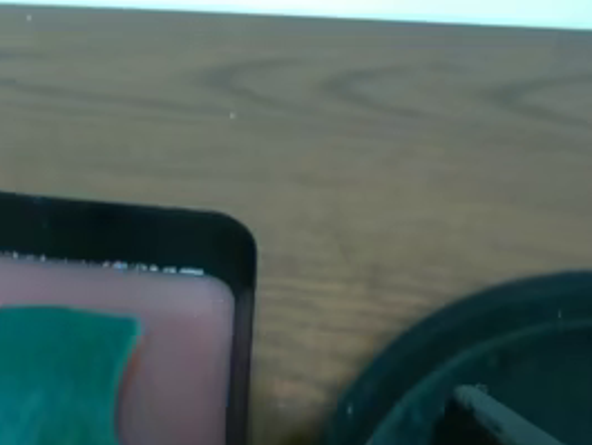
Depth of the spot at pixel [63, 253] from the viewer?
36.0cm
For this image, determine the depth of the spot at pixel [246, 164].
44.1cm
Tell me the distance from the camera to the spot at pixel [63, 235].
35.3cm
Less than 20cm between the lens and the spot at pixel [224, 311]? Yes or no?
no
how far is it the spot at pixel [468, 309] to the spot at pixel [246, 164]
15.6cm
